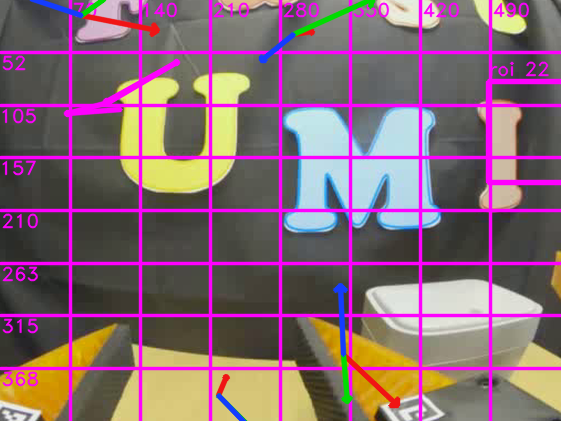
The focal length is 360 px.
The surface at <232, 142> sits 858 mm from the camera.
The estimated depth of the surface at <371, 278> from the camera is 830 mm.
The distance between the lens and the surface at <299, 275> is 846 mm.
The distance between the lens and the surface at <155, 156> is 852 mm.
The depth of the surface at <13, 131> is 832 mm.
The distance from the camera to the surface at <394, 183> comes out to 822 mm.
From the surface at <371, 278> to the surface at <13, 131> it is 1126 mm.
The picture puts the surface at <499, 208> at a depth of 806 mm.
